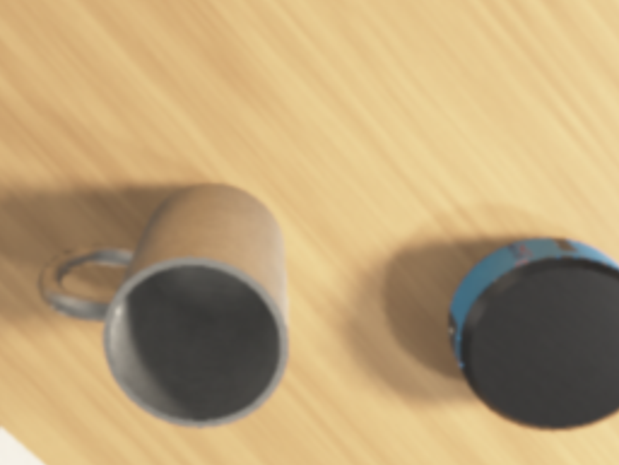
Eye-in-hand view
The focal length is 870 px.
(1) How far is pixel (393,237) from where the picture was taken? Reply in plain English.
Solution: 43.2 centimeters.
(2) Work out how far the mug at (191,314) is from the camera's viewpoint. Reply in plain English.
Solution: Its depth is about 43.1 centimeters.
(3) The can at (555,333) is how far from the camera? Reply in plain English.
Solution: 41.1 centimeters or so.
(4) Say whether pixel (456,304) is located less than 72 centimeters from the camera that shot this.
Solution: Yes
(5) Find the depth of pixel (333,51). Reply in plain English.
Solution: Approximately 40.3 centimeters.
